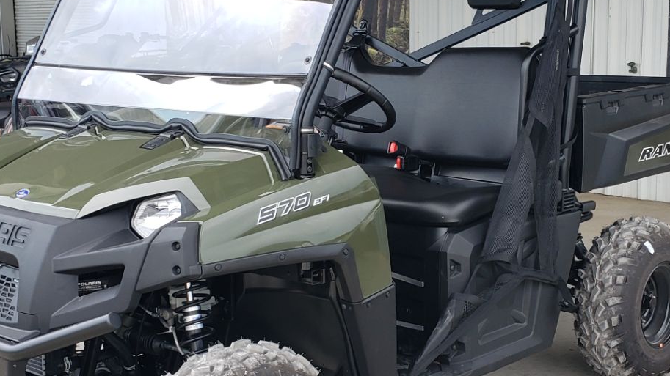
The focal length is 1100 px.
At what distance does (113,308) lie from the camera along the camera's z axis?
8.68 ft

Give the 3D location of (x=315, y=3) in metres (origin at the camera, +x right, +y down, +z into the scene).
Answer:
(-0.05, -0.51, 3.05)

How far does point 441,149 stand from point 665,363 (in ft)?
4.01

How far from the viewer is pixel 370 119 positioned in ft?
14.2

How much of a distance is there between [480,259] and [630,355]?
91 centimetres

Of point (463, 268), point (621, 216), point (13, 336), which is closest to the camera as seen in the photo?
point (13, 336)

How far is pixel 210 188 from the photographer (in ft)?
9.04

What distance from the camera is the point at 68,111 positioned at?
3.37 m

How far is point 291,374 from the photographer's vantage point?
280 centimetres

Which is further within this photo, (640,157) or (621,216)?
(621,216)

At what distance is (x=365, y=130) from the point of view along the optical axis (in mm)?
3398

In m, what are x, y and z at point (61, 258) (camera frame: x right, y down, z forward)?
(-0.65, 0.17, 2.68)

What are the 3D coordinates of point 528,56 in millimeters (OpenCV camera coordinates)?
(696, -475, 3922)

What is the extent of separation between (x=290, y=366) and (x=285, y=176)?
1.61 ft

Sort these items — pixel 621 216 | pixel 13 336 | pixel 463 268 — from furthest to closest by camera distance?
pixel 621 216
pixel 463 268
pixel 13 336

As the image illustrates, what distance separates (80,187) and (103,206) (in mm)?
121

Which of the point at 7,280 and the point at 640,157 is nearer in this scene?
the point at 7,280

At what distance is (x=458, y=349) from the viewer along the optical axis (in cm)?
353

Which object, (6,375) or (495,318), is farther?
(495,318)

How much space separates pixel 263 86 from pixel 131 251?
0.63 m

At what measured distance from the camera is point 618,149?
4.01 m

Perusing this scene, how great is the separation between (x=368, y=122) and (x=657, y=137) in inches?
55.8

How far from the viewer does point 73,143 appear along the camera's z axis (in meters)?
3.16
